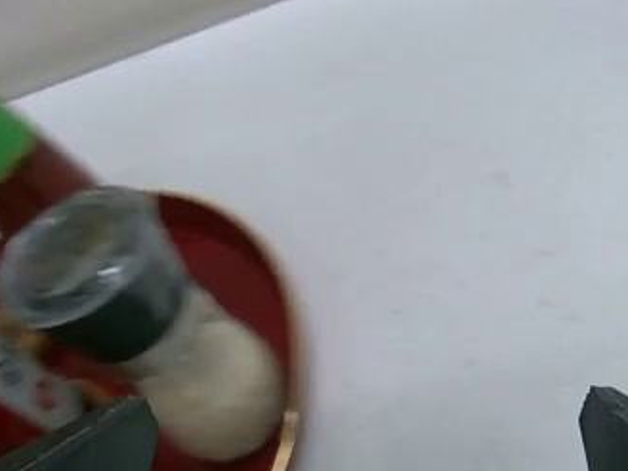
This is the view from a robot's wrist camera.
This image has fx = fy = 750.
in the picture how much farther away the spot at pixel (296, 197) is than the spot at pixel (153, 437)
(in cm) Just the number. 30.2
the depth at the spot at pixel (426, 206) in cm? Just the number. 40.9
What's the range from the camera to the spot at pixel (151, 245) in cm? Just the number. 27.2
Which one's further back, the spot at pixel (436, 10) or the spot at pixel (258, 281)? spot at pixel (436, 10)
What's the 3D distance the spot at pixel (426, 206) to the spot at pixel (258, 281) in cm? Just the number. 10.0
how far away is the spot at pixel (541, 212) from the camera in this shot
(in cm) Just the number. 37.7
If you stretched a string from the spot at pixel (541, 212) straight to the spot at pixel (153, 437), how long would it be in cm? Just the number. 27.5
